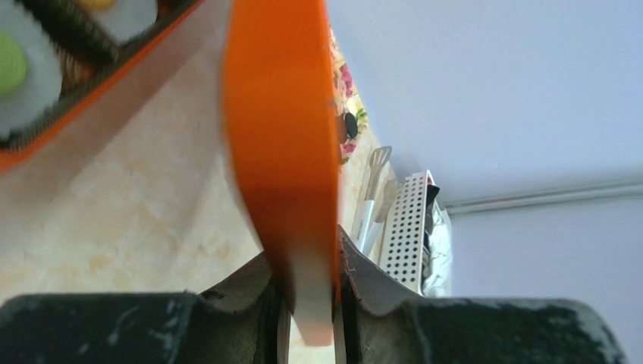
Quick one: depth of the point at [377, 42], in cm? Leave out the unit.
58.9
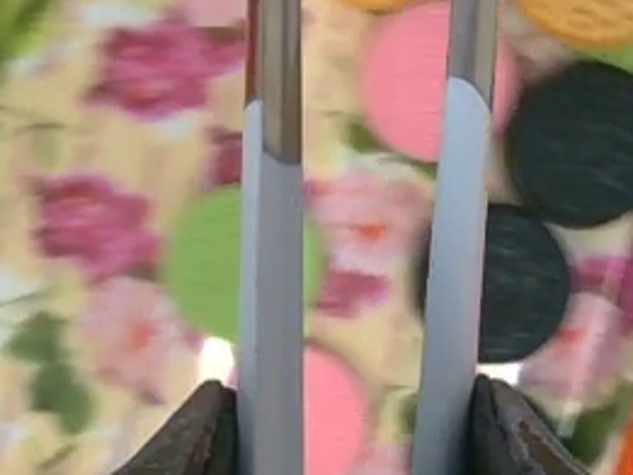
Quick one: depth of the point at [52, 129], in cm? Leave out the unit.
30.7
